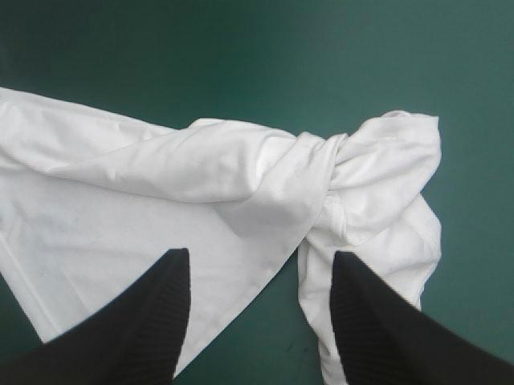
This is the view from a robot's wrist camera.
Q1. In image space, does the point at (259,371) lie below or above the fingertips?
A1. below

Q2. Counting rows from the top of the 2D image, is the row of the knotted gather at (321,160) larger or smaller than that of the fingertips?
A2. smaller

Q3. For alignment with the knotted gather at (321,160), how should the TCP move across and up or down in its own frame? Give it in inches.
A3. right: 2.1 in, down: 1.3 in

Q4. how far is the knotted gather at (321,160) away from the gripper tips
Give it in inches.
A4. 8.7 in

